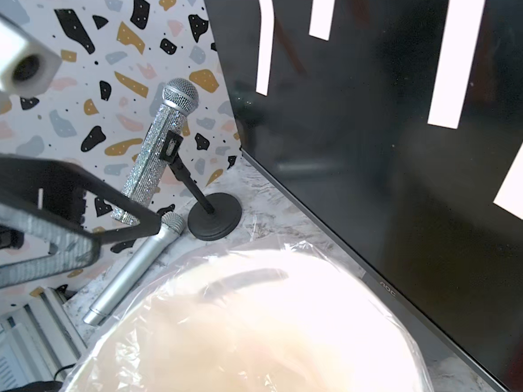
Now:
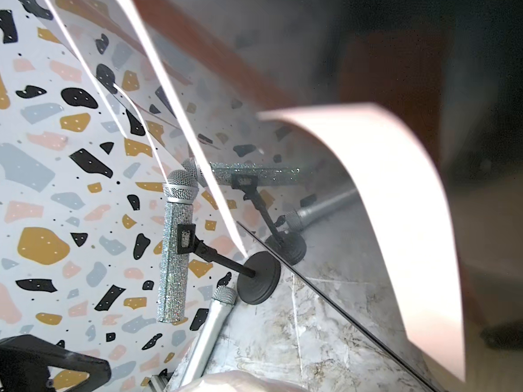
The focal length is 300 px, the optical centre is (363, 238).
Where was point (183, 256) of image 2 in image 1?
[163, 163]
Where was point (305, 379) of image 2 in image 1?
hidden
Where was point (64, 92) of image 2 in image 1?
out of view
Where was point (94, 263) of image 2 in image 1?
[33, 136]
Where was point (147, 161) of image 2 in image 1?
[135, 56]
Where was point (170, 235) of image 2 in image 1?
[157, 137]
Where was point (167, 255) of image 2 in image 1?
[148, 154]
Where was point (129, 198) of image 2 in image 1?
[101, 84]
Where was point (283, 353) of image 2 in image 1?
hidden
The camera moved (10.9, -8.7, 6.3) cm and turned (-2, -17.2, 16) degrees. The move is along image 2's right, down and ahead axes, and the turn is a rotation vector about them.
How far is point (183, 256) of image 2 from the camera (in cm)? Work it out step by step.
Same point in image 1: (163, 163)
Lens distortion: small
Corrected for the turn = (163, 163) rotated by (2, 17.2, -16) degrees = (261, 202)
Shift in x = 261 - 183 = 78 px
Pixels from centre = 261 - 363 = -102 px
Depth = (focal length × move right - pixels from centre × move ahead) / shift = (300 × 10.9 - (-102) × 6.3) / 78 = (3270 - (-642.6)) / 78 = 3912.6 / 78 = 50.2 cm
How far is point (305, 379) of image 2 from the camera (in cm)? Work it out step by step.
Same point in image 1: hidden, so can't triangulate
Estimated depth ≈ 51.8 cm
